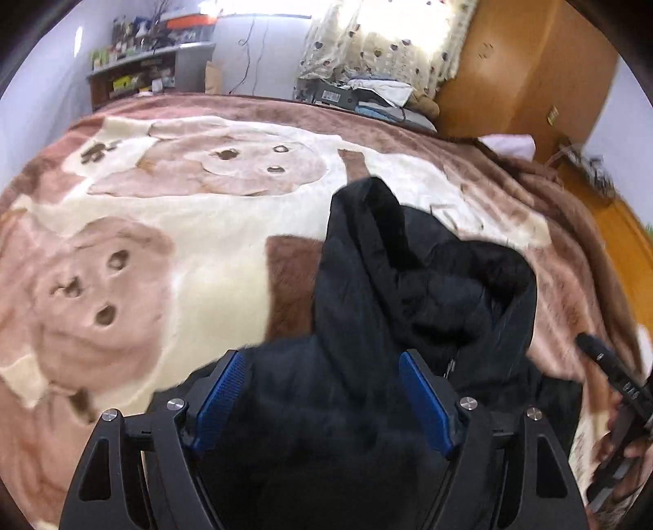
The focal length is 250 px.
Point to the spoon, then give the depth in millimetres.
spoon not visible

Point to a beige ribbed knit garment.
beige ribbed knit garment not found

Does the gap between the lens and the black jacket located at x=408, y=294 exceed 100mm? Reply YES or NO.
YES

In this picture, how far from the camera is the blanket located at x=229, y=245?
295mm

